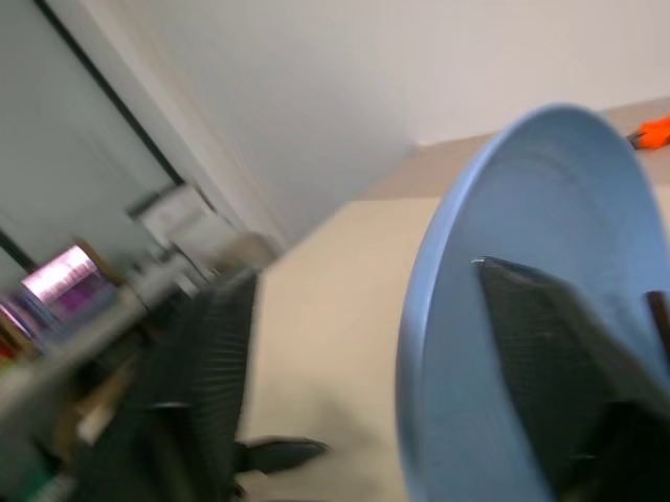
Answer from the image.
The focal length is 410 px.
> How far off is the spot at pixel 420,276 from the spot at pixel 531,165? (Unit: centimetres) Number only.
8.2
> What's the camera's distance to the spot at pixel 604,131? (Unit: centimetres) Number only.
16.0
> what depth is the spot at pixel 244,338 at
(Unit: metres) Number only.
0.086
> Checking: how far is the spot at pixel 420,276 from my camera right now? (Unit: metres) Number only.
0.101
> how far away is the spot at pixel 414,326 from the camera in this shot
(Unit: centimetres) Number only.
9.7
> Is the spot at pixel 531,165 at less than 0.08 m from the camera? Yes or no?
No.
